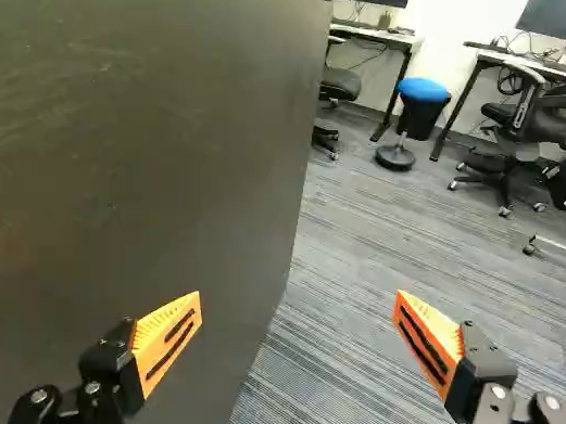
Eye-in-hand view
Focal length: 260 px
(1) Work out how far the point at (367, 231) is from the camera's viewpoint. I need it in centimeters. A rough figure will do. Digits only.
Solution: 147
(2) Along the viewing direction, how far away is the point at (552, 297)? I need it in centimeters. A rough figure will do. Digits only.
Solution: 119
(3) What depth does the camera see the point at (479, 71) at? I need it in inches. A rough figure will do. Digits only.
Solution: 81
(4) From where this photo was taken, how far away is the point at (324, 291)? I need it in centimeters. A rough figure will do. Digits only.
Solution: 113
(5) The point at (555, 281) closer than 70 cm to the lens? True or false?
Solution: false
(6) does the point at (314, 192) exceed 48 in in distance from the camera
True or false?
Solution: true
